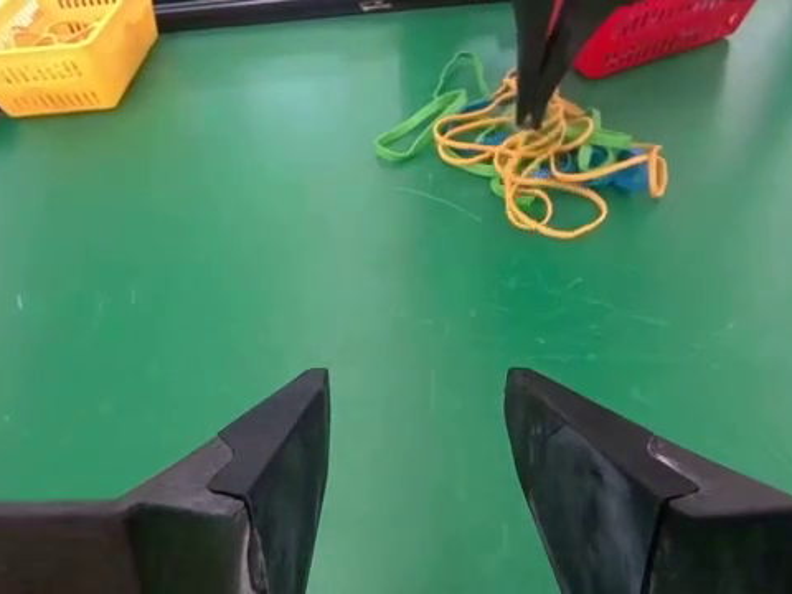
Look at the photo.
Suppose two copies of the yellow basket at pixel (53, 55) slid sideways at the same speed in opposite directions. Which way, left or right, is the one that exits the photo last going?
(A) left
(B) right
Answer: (B) right
Which border of the frame, right or left, lies nearest the red basket at pixel (657, 27)?
(A) left
(B) right
Answer: (B) right
If the camera turned toward the yellow basket at pixel (53, 55) and badly overshot, from which edge of the view would the yellow basket at pixel (53, 55) leave, right or left?
(A) right
(B) left
Answer: (A) right
